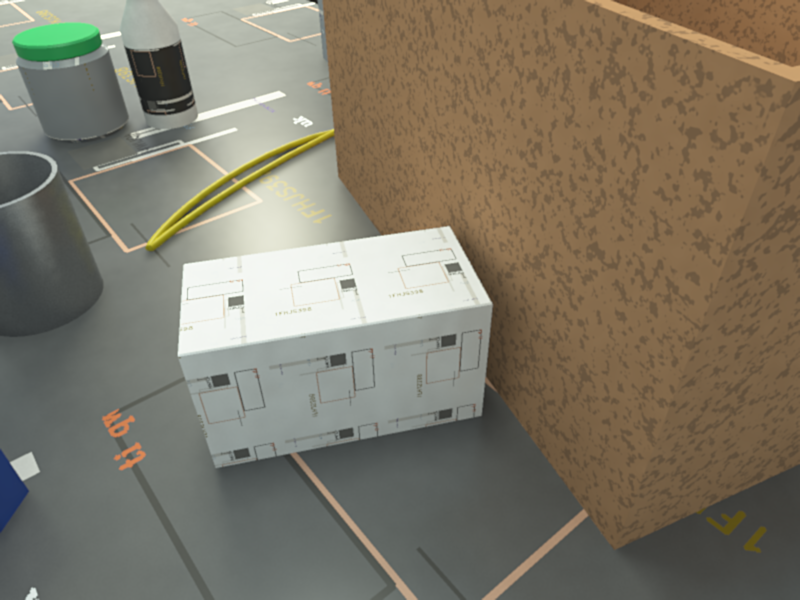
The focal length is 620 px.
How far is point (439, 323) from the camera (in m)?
0.301
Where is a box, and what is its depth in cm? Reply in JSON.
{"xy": [333, 343], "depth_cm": 29.4}
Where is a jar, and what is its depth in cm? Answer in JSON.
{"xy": [71, 81], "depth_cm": 60.1}
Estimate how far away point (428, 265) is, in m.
0.326
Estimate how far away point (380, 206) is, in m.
0.483
